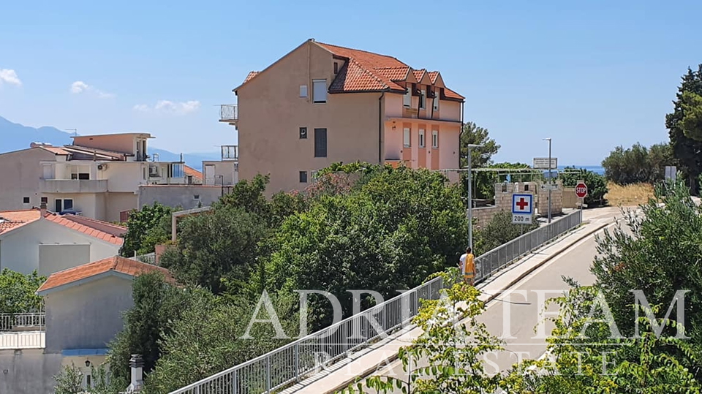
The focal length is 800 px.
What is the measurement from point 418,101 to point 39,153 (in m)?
38.9

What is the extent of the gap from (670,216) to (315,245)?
14775 millimetres

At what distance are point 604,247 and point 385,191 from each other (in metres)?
17.7

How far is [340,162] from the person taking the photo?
43656 millimetres

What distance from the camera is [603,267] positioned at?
1187cm

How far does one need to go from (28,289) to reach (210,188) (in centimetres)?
2157

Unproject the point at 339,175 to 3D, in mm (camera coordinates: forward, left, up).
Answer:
(39344, 555, 1038)

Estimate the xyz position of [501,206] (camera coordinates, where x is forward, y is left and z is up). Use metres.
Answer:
(40.31, -7.54, -0.48)

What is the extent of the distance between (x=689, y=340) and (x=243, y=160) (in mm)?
42294

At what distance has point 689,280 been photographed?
1059 centimetres

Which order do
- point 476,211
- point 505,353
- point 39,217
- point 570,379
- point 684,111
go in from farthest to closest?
1. point 684,111
2. point 39,217
3. point 476,211
4. point 505,353
5. point 570,379

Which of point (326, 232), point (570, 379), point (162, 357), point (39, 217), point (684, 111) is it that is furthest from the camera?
point (684, 111)

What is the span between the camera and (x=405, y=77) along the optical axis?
48.4 meters

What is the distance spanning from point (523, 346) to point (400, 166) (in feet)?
69.8

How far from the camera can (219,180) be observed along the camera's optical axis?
63156mm

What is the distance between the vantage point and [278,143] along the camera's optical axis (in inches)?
1946

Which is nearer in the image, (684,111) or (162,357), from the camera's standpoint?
(162,357)

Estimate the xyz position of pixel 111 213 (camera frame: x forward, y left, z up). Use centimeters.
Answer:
(7444, 2217, -156)

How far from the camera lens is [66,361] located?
85.0 feet

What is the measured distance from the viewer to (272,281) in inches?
977

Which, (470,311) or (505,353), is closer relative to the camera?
(470,311)

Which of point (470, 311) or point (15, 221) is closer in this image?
point (470, 311)

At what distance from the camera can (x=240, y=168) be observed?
51.2m
